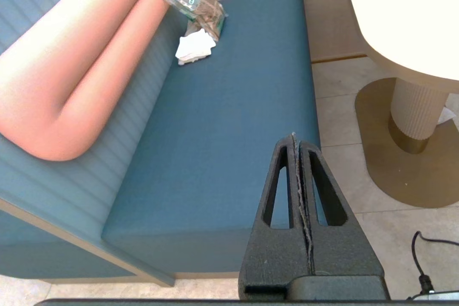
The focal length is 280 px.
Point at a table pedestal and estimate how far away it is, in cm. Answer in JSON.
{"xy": [420, 165], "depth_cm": 101.5}
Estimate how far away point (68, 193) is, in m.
0.649
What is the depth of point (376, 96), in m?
1.273
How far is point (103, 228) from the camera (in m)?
0.746
